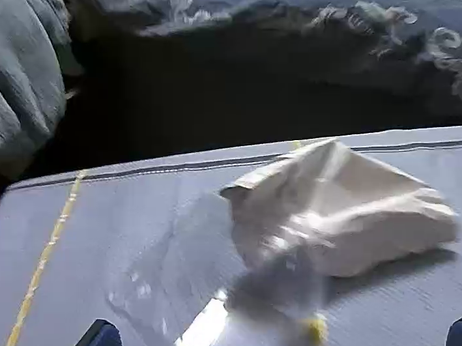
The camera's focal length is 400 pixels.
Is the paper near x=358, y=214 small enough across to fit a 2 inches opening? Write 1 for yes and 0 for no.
0
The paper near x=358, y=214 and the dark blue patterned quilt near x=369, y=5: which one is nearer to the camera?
paper
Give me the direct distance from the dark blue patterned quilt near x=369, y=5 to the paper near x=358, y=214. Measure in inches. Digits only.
13.2
